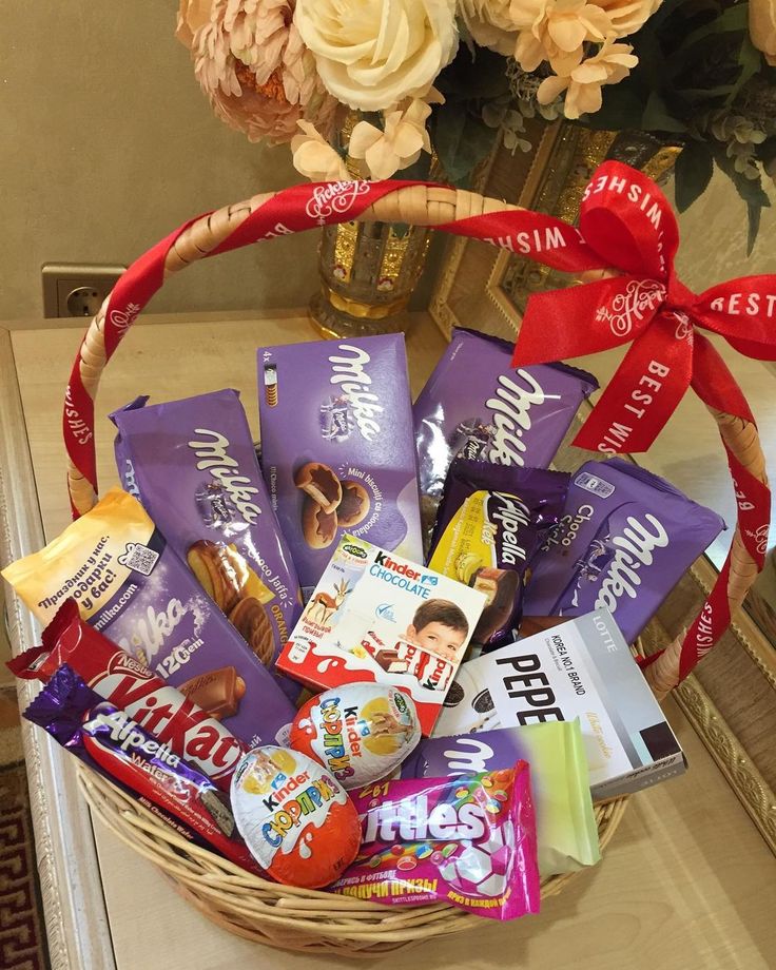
To fit around the milka mini biscuits package near x=338, y=446, the fingers should spread 8 cm.
For the skittles candy pack near x=449, y=844, the width is 7 cm.
The span of the kinder surprise egg near x=294, y=817 from edge to edge is 4 cm.
In the real scene, the alpella yellow wrapper near x=495, y=536 and the skittles candy pack near x=449, y=844 are separated by 16 cm, point to point.
